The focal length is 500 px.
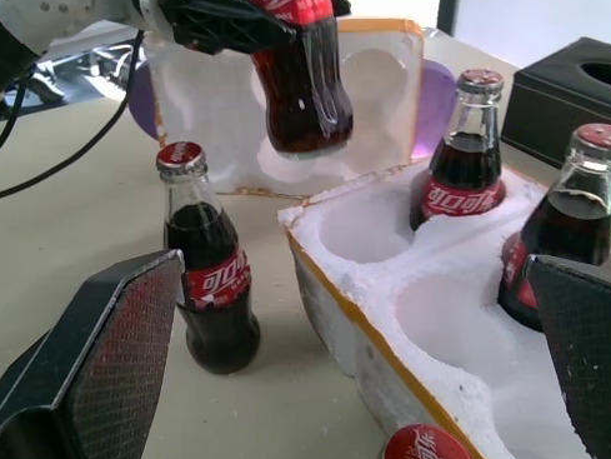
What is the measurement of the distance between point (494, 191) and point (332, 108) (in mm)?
127

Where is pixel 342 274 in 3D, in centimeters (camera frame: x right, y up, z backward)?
(2.2, -2.7, -29.9)

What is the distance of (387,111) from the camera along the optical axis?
1.539ft

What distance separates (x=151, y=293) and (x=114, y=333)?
0.017 meters

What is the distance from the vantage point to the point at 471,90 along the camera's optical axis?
0.313 metres

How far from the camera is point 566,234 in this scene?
0.272 meters

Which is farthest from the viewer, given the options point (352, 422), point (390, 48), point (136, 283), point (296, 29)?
point (390, 48)

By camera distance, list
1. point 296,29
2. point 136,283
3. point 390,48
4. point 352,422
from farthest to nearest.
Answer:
point 390,48 → point 352,422 → point 296,29 → point 136,283

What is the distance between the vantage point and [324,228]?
345 millimetres

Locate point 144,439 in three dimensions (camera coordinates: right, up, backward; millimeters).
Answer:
(-26, -33, -76)

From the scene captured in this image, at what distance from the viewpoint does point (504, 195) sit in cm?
35.5

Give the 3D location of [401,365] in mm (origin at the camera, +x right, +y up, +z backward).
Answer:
(49, -69, -251)

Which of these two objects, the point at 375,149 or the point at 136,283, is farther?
the point at 375,149

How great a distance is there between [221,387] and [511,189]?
0.256m

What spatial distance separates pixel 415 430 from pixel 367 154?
1.209 feet

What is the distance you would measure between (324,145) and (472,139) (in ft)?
0.318

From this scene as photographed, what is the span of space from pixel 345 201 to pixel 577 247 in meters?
0.151

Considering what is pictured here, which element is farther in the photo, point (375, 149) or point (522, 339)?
point (375, 149)

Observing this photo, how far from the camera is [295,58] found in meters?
0.278

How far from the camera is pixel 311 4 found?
26.4 centimetres

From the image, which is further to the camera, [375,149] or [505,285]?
[375,149]

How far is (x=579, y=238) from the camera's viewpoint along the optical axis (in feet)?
0.891

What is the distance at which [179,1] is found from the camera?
27.3cm
